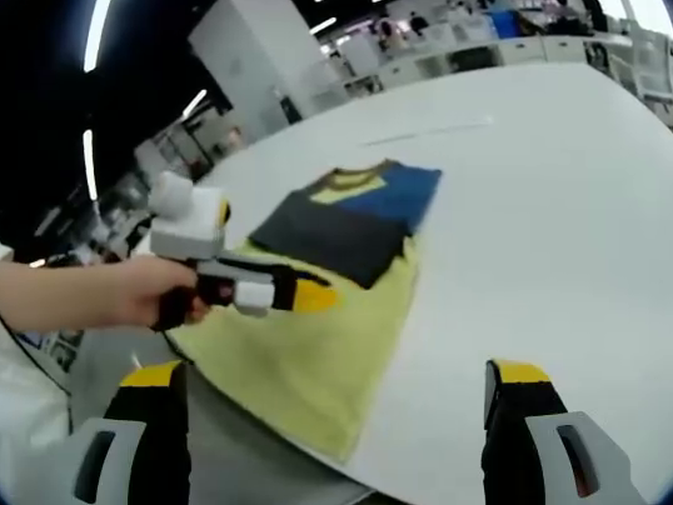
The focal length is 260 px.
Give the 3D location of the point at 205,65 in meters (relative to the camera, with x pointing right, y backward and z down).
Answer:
(-1.769, -2.621, -2.537)

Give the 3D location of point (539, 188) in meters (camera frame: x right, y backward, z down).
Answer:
(0.249, -0.249, -0.078)

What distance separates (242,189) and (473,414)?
907 mm

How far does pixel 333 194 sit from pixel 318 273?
19.3cm

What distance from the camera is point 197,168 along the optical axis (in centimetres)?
539.6

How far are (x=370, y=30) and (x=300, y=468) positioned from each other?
5.827 metres

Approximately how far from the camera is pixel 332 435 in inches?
7.03

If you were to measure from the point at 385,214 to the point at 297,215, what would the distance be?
0.184 metres

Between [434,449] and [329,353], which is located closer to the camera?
[434,449]

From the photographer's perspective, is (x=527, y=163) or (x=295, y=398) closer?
(x=295, y=398)

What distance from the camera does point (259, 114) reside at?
9.577ft

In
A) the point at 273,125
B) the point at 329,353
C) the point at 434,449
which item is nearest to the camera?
the point at 434,449

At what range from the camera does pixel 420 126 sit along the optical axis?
538 millimetres

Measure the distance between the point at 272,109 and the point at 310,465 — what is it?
3.331m

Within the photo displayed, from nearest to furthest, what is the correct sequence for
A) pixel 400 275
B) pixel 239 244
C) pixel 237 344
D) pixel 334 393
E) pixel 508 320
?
pixel 508 320 < pixel 334 393 < pixel 400 275 < pixel 237 344 < pixel 239 244

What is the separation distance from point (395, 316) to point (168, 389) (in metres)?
0.202

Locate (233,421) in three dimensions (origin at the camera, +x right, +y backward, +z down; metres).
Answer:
(-0.120, -0.247, 0.198)

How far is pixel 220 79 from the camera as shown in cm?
272.9

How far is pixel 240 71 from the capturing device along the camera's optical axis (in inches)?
100.49

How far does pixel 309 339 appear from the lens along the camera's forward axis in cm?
26.7

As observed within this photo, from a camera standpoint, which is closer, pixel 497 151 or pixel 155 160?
pixel 497 151

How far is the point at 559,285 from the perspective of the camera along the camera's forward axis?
0.549 ft

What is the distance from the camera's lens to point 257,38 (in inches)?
83.62
